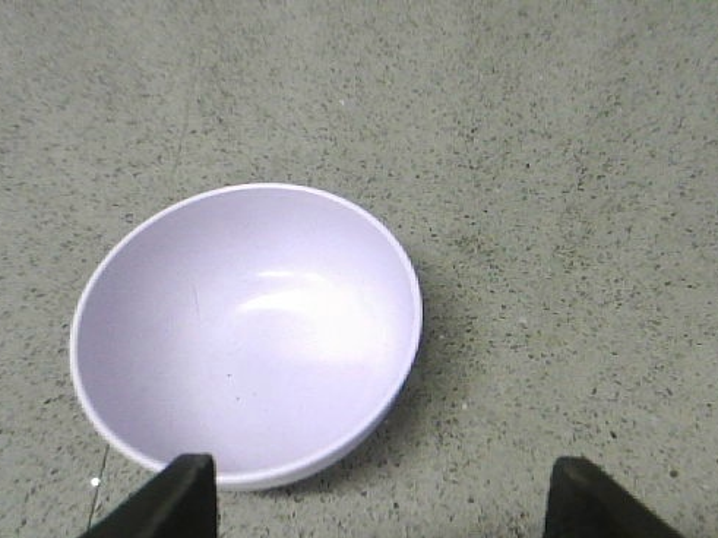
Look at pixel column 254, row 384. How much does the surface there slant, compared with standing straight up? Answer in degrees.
Around 87 deg.
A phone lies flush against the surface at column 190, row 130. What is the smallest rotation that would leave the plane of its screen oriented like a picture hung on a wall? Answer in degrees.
Around 90 deg.
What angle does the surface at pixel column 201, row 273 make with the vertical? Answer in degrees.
Around 32 deg.
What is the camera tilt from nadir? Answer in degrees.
Around 38 deg.
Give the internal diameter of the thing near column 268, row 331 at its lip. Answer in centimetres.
Around 12.7 cm.
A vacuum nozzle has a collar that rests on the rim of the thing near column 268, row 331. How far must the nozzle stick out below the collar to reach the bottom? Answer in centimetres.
Around 4.9 cm.
